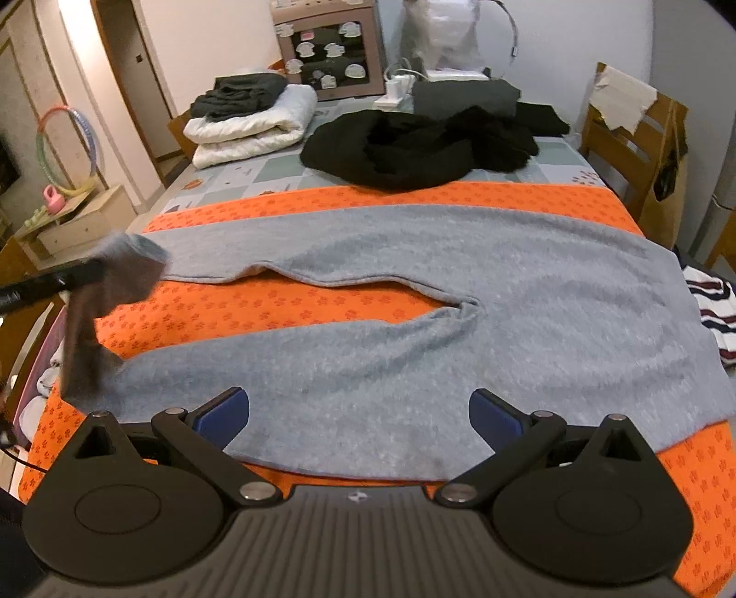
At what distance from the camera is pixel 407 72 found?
2.140 feet

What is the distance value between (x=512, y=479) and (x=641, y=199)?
1.04 metres

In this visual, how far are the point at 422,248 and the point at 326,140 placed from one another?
0.26m

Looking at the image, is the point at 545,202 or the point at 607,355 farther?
the point at 545,202

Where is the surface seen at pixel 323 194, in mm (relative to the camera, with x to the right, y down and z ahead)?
(-52, -165, 474)

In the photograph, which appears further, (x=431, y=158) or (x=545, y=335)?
(x=431, y=158)

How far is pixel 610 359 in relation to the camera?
0.783 feet

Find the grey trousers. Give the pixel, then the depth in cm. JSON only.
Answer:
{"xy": [521, 307], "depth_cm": 28.7}

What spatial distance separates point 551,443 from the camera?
0.07m

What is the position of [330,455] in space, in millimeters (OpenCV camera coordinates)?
(-21, 105, 231)

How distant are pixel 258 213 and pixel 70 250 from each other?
315.7 cm

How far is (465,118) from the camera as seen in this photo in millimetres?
428

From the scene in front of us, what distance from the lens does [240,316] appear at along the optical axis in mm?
344

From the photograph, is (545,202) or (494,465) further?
(545,202)

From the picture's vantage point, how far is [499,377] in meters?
0.25

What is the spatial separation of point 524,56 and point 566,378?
3.694 feet

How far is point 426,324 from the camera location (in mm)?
285

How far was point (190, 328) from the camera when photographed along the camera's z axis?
346 millimetres
